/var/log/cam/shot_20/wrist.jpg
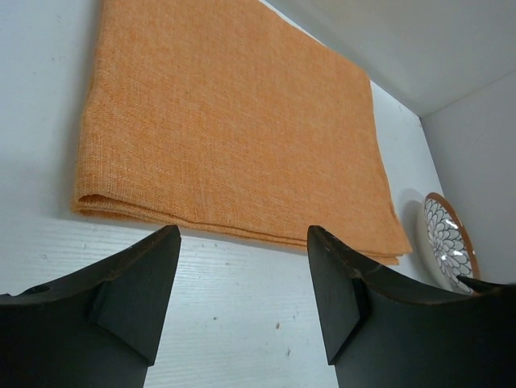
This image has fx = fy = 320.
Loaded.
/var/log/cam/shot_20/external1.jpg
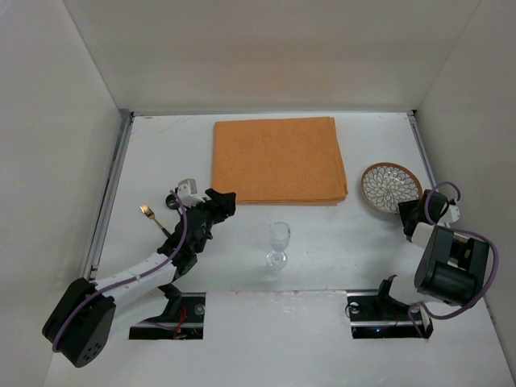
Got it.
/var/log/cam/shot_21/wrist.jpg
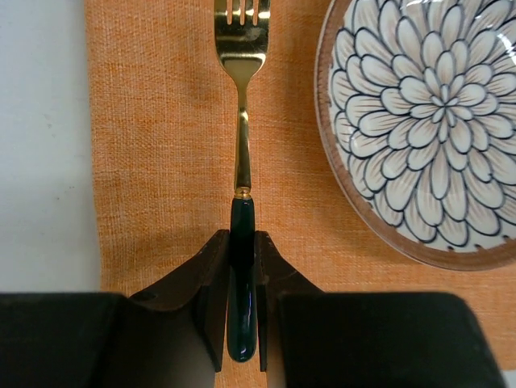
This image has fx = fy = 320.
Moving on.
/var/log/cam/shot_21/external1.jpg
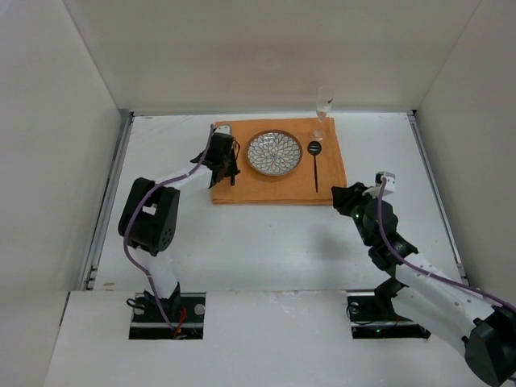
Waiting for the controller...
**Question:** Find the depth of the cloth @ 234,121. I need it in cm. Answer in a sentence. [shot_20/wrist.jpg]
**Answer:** Along the camera's viewing axis, the cloth @ 234,121 is 34.6 cm out.

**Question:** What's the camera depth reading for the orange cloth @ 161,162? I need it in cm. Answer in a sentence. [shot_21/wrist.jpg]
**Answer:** The range from the camera to the orange cloth @ 161,162 is 17.3 cm.

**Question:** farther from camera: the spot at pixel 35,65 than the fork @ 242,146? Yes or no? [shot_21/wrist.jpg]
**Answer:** Yes

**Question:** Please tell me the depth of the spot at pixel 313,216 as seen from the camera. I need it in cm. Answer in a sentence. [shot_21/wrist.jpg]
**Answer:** The z-distance from the camera to the spot at pixel 313,216 is 19.9 cm.

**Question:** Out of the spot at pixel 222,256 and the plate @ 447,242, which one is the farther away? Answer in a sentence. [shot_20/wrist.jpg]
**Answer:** For the spot at pixel 222,256 versus the plate @ 447,242, the deeper object is the plate @ 447,242.

